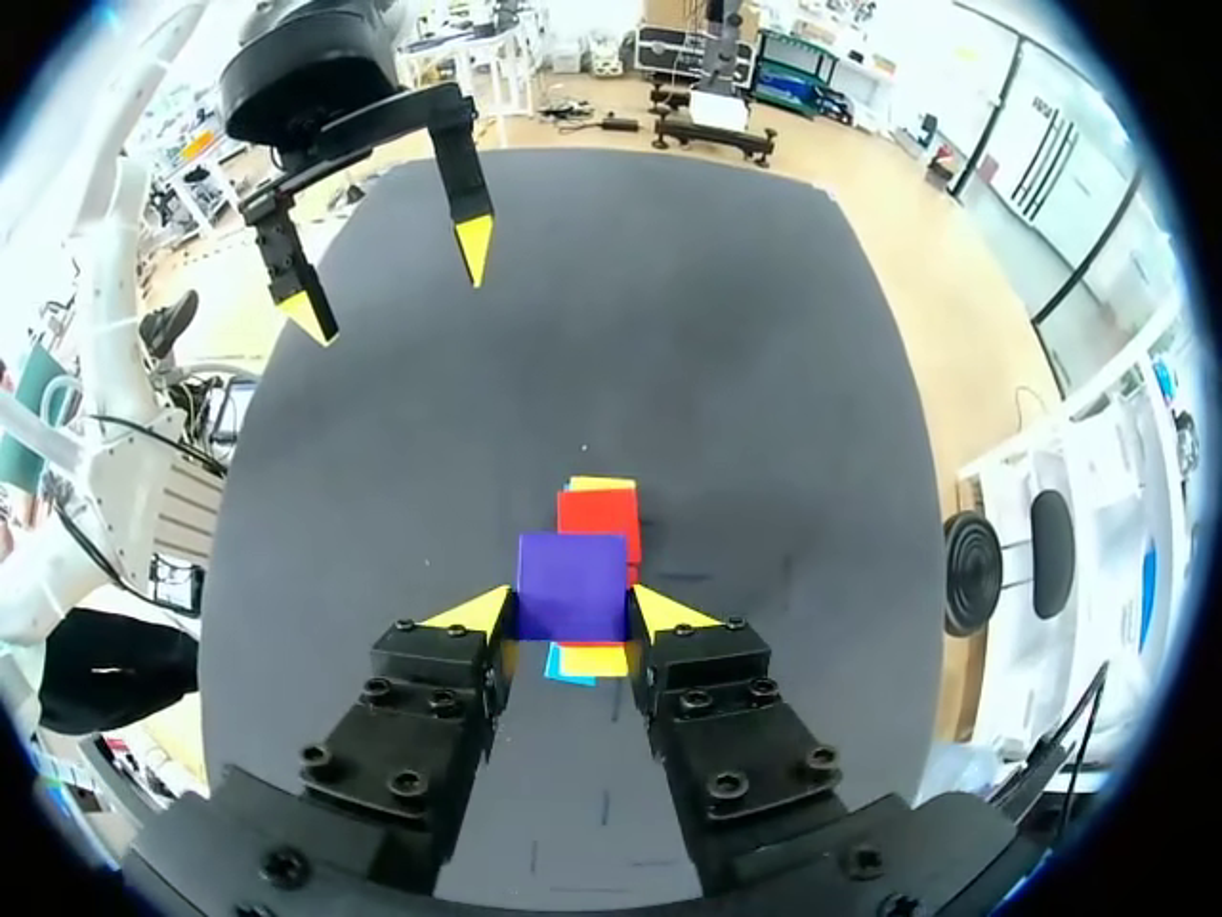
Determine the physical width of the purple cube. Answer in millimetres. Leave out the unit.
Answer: 28
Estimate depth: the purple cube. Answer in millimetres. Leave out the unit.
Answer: 99
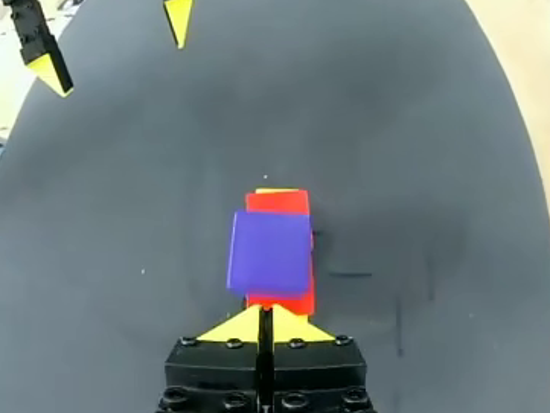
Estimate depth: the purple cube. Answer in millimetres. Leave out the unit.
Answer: 139
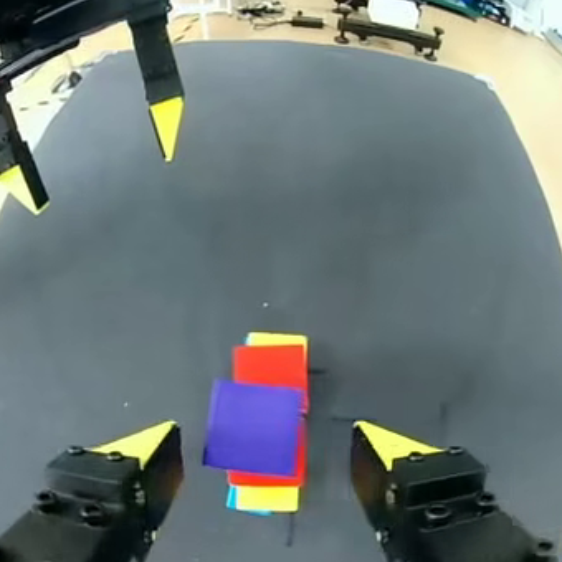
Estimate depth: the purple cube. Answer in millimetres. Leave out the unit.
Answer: 113
